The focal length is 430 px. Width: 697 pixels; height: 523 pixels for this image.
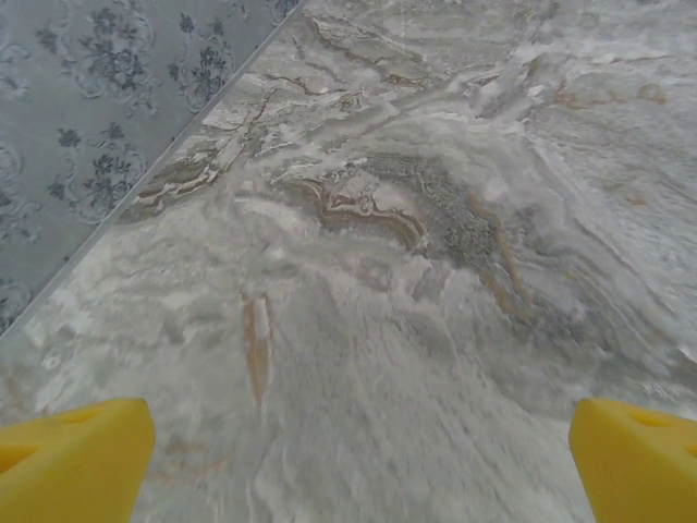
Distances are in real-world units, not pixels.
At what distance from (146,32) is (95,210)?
12.3cm

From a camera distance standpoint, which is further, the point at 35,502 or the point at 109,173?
the point at 109,173

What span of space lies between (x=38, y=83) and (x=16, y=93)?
0.041 feet

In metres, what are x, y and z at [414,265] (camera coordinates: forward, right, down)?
(0.202, 0.029, 0.001)

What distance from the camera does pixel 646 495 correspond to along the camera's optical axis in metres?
0.070

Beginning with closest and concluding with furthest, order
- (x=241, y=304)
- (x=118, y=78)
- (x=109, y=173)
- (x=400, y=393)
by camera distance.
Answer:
(x=400, y=393)
(x=241, y=304)
(x=118, y=78)
(x=109, y=173)

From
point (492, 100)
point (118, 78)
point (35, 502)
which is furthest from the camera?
point (118, 78)

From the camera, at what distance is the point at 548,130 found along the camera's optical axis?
0.756 feet

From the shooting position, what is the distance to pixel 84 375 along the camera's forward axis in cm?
19.7

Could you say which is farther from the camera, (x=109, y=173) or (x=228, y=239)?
(x=109, y=173)

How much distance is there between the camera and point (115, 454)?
3.19 inches

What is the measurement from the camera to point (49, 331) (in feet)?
0.687

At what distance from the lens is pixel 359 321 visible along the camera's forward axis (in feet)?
0.633

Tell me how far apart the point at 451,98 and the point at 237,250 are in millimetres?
150

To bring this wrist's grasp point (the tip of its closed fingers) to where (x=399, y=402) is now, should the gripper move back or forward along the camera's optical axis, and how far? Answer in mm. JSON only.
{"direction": "forward", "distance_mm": 82}

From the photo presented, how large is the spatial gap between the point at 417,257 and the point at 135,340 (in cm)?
14.0

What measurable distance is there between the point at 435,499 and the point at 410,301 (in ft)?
0.261

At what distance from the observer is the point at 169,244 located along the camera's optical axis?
0.225 meters

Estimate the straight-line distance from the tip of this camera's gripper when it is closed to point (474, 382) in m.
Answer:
0.096

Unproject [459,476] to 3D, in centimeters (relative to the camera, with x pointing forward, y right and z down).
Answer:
(16.0, 4.0, 8.1)

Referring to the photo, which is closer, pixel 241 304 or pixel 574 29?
pixel 241 304

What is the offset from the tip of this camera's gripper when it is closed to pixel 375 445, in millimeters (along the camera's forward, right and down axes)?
(75, 7, 37)

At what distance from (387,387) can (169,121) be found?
25.9cm

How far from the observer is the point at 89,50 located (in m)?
0.248

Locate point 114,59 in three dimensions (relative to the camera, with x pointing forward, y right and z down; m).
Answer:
(0.263, -0.149, -0.126)

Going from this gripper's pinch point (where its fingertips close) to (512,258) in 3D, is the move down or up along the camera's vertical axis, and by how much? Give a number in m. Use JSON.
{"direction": "up", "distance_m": 0.037}

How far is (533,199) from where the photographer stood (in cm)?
21.1
